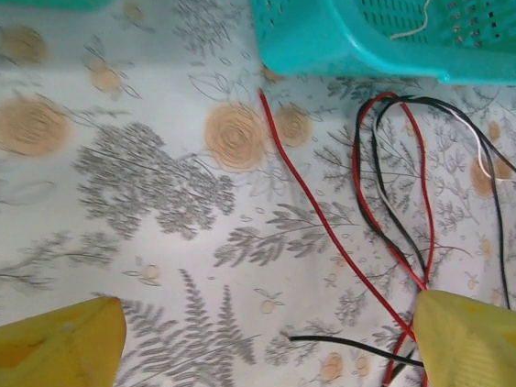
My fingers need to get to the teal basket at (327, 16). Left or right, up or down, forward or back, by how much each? Right 2.1 centimetres; up 7.0 centimetres; forward 6.8 centimetres.
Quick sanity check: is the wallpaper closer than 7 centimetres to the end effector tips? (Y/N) N.
